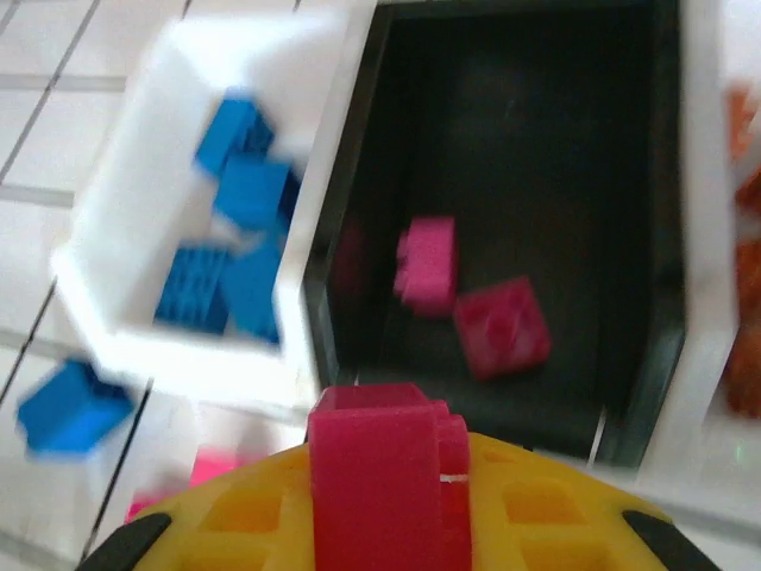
Input: Relative move from jaws to the pink lego in inches? Round it. Spell it out.
Output: left zero inches / up one inch / back one inch
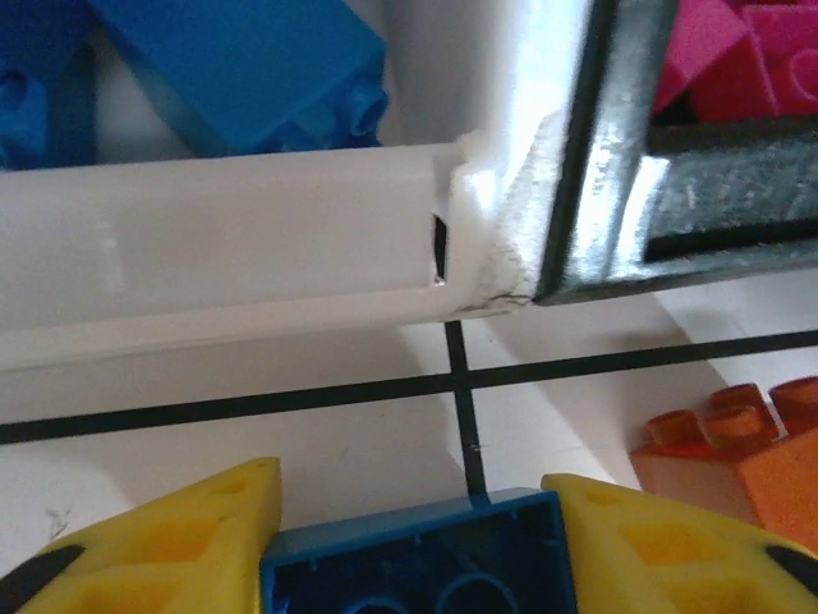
Input: Relative move from jaws to the white tray at (217, 242) in inches? Round it. Spell it out.
Output: left one inch / up two inches / back zero inches
